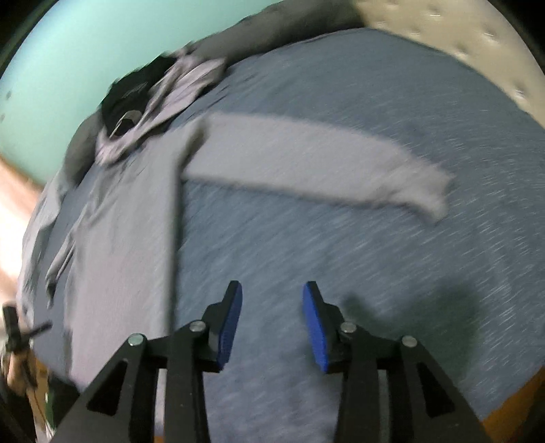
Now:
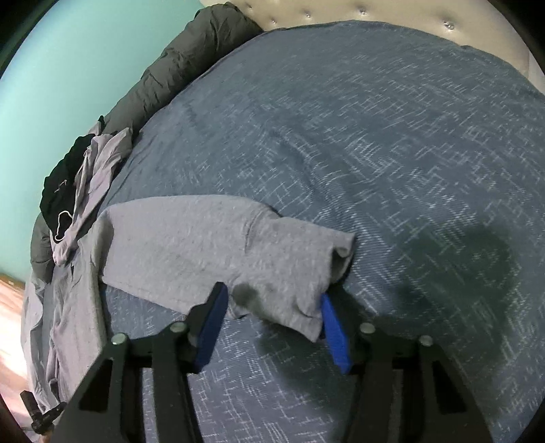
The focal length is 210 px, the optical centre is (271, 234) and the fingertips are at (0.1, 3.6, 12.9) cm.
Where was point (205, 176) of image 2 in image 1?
[336, 118]
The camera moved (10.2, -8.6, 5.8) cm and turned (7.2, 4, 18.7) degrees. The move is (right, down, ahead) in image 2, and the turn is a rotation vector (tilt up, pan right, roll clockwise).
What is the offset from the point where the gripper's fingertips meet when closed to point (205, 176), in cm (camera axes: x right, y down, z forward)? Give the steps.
Match in image 1: (336, 118)
Lens distortion: too large to triangulate
Depth ≈ 23.9 cm
Right of the camera ≈ -8.0 cm
Down from the camera ≈ -7.1 cm
Offset = (right, down, depth) - fingertips = (-8.0, -7.1, 23.9) - (0.1, 3.6, 12.9) = (-8.1, -10.7, 11.0) cm
Is that point where the fingertips would close? no
